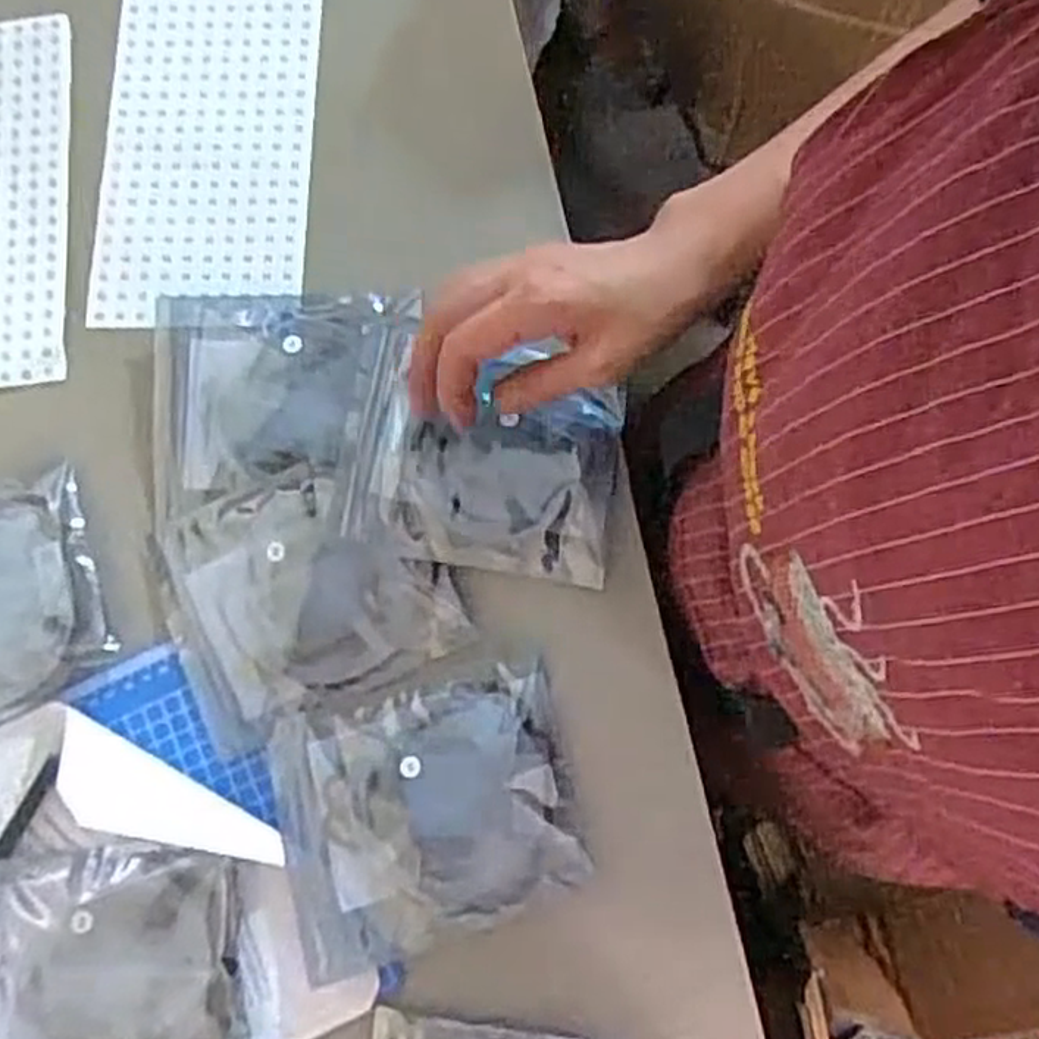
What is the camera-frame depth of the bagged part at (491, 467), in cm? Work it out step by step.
Edges: (346, 469), (620, 469)
Real size parallel to the image plane ≈ 14.9 cm
Size in the image = 620 - 346 = 274 px
Focal length ≈ 1020 px
Distance from the camera = focal length × real size / size in the image = 1020 × 14.9 / 274 = 55.5 cm
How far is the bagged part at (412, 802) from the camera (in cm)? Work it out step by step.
Edges: (288, 854), (570, 783)
Real size parallel to the image plane ≈ 14.9 cm
Size in the image = √((570 - 288)² + (854 - 783)²) = 291 px
Distance from the camera = focal length × real size / size in the image = 1020 × 14.9 / 291 = 52.2 cm
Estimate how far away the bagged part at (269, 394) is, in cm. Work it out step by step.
Edges: (152, 408), (407, 408)
Real size parallel to the image plane ≈ 14.2 cm
Size in the image = 407 - 152 = 255 px
Distance from the camera = focal length × real size / size in the image = 1020 × 14.2 / 255 = 56.8 cm
